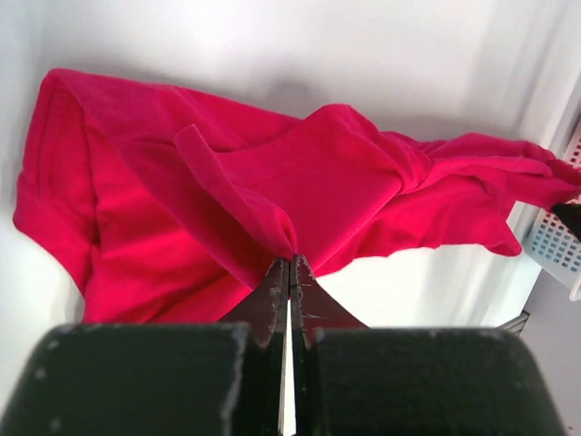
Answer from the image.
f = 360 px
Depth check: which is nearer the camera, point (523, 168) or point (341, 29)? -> Point (341, 29).
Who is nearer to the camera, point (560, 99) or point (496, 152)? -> Point (496, 152).
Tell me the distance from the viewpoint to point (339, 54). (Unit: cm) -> 26.7 cm.
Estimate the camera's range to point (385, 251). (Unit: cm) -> 37.7 cm.
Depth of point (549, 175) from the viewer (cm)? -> 41.2 cm.
